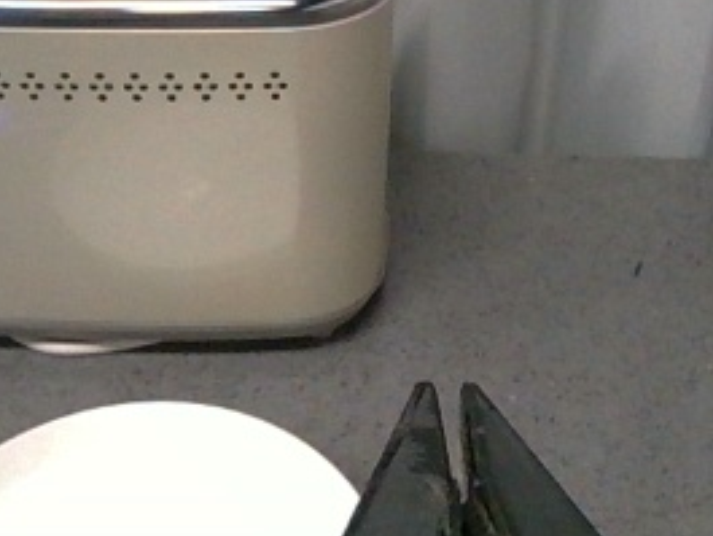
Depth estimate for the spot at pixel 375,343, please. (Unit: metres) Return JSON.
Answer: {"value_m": 0.516}
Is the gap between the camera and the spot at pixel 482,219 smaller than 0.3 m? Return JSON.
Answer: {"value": false}
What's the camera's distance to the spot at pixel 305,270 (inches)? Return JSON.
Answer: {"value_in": 18.8}
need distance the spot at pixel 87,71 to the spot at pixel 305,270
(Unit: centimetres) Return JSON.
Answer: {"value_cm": 13.2}
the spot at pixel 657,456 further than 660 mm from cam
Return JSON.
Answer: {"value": false}
